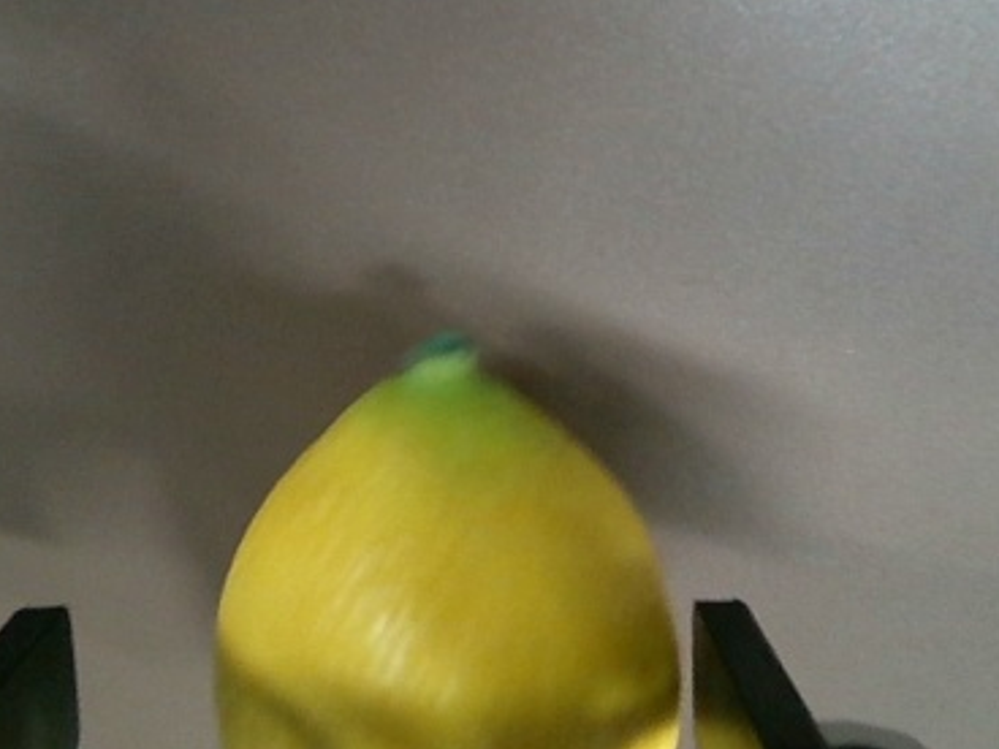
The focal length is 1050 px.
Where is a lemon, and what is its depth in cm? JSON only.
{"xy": [451, 639], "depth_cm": 12.5}
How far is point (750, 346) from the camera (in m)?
0.162
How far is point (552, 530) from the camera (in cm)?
13.5
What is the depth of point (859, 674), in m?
0.185
